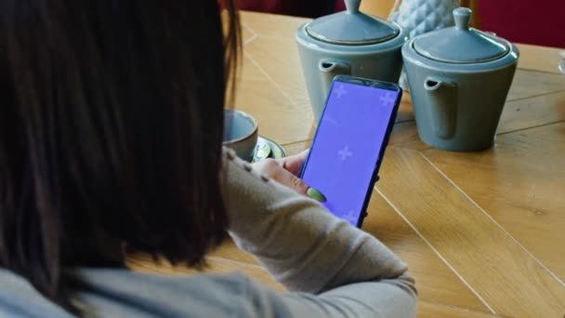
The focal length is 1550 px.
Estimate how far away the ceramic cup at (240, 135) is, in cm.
162.3
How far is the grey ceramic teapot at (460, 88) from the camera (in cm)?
166.7
